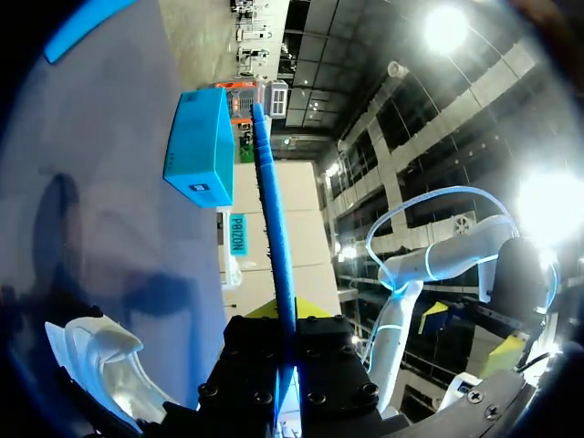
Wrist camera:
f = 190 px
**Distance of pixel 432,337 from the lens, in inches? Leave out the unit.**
134.0

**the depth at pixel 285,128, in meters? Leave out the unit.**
7.838

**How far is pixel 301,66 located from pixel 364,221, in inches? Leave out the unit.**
240.6

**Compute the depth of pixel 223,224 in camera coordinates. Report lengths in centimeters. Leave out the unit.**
179.7

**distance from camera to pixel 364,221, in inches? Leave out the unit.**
257.0

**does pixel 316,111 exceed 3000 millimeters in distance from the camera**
Yes

